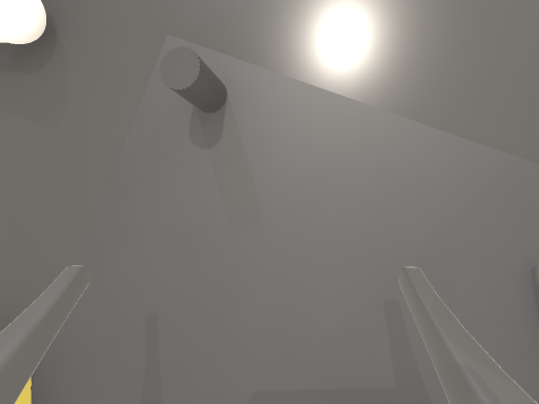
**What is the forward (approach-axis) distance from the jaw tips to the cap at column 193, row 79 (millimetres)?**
50 millimetres.

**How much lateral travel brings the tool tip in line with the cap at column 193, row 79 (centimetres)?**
2.1 centimetres to the left.

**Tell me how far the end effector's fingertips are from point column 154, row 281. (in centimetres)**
7.2 centimetres.

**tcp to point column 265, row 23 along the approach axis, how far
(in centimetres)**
9.3 centimetres.

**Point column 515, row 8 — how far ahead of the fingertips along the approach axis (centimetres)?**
7.2 centimetres.

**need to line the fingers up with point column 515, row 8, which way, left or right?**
Right.

